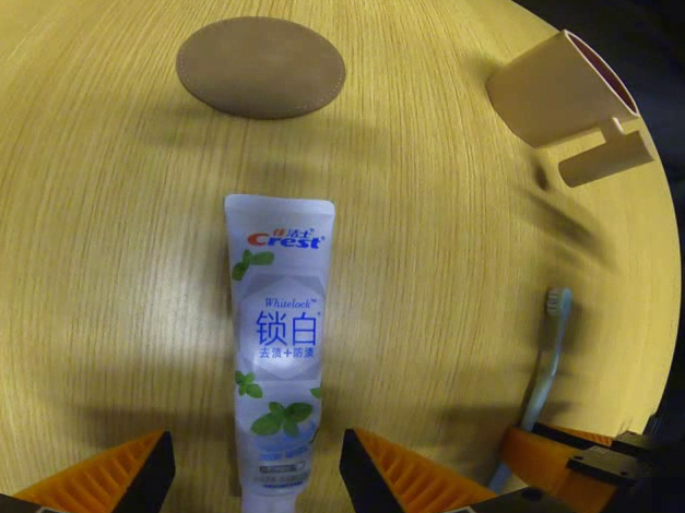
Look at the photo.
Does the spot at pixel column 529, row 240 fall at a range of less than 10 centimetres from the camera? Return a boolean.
false

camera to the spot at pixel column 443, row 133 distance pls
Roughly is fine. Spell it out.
twenty-one centimetres

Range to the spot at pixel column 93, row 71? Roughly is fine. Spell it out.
fourteen centimetres

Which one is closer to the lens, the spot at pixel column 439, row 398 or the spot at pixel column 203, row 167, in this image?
the spot at pixel column 203, row 167

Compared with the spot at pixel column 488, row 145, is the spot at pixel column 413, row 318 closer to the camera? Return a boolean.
true

